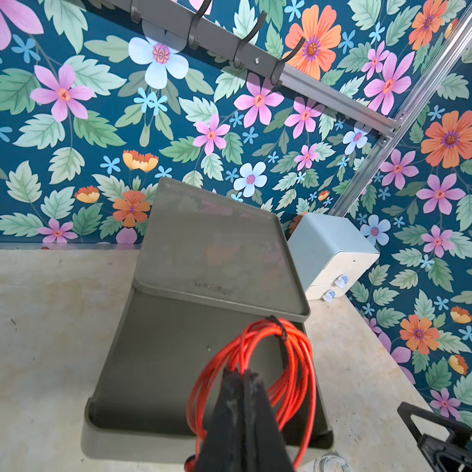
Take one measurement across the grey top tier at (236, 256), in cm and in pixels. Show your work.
Actual span ≈ 19.8 cm
Endpoints: (146, 232), (296, 273)
Span in pixels = √((296 − 146)² + (273 − 232)²) = 156 px
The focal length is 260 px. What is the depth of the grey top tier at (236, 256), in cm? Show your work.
Distance from the camera = focal length × actual span / span in pixels = 260 × 19.8 / 156 = 33.0 cm
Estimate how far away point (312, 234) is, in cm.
61.9
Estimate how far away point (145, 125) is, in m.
0.454
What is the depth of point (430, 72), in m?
0.628
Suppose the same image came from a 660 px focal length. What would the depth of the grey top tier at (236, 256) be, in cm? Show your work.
Distance from the camera = focal length × actual span / span in pixels = 660 × 19.8 / 156 = 83.8 cm
